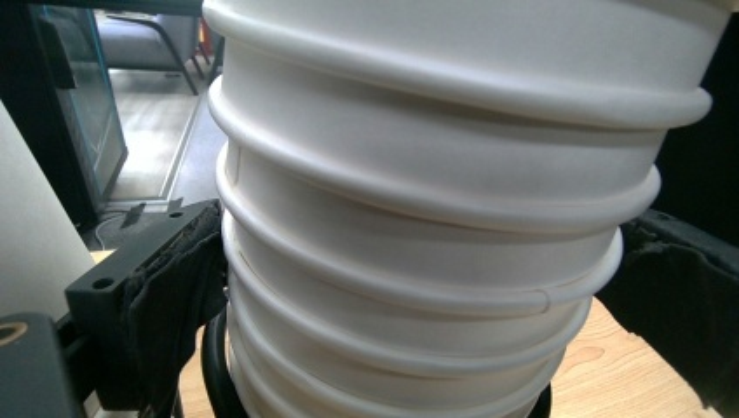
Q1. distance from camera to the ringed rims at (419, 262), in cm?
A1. Around 4.6 centimetres

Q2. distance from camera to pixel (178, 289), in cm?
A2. Around 7.2 centimetres

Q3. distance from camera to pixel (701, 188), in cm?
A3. Around 104.9 centimetres

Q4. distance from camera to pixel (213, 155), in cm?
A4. Around 202.4 centimetres

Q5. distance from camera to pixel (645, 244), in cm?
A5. Around 7.8 centimetres

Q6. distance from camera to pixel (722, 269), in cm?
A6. Around 6.7 centimetres

